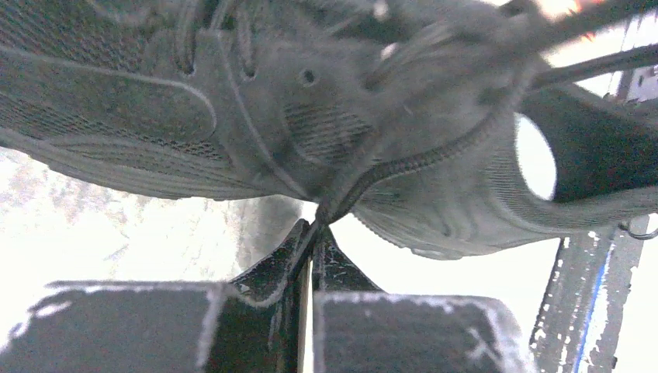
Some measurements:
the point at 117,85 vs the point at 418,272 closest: point at 117,85
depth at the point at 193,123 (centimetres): 9
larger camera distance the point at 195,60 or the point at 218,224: point at 218,224
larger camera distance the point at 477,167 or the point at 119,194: point at 119,194
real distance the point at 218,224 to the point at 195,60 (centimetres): 8
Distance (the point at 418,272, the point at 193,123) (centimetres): 16
